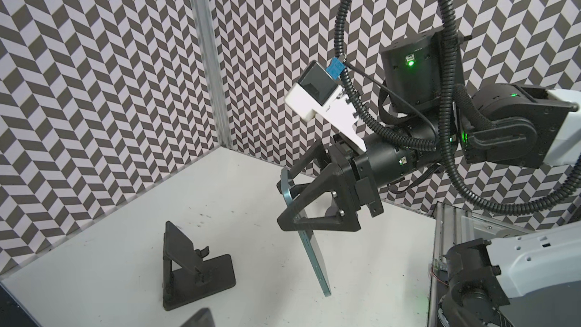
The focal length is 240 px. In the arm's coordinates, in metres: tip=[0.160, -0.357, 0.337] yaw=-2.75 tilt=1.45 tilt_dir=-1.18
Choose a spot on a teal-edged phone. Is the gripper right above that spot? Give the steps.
Teal-edged phone: pixel (310, 252)
Going straight down, the gripper lands: below the image
Gap right in the image ≈ -0.007 m
Gap up in the image ≈ 0.121 m
Image right, in the arm's axes = (cos(yaw), sin(yaw)) = (cos(-2.75), sin(-2.75)) = (-0.924, -0.382)
Image up, in the arm's axes = (-sin(yaw), cos(yaw)) = (0.382, -0.924)
Move = gap right × image right + gap up × image up = -0.007 × (-0.924, -0.382) + 0.121 × (0.382, -0.924) = (0.053, -0.109) m
Target = tip + move = (0.160, -0.357) + (0.053, -0.109) = (0.213, -0.466) m
Distance to move = √(0.053² + (-0.109)²) = 0.121 m
Lined up (within 0.02 m)? 0.121 ≥ 0.02, so no
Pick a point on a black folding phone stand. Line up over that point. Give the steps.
Black folding phone stand: pixel (194, 267)
Going straight down, the gripper lands: below the image
Gap right in the image ≈ -0.196 m
Gap up in the image ≈ 0.206 m
Image right, in the arm's axes = (cos(yaw), sin(yaw)) = (cos(-2.75), sin(-2.75)) = (-0.924, -0.382)
Image up, in the arm's axes = (-sin(yaw), cos(yaw)) = (0.382, -0.924)
Move = gap right × image right + gap up × image up = -0.196 × (-0.924, -0.382) + 0.206 × (0.382, -0.924) = (0.260, -0.115) m
Target = tip + move = (0.160, -0.357) + (0.260, -0.115) = (0.420, -0.472) m
Distance to move = √(0.260² + (-0.115)²) = 0.284 m
Lined up already (within 0.02 m)? 0.284 ≥ 0.02, so no
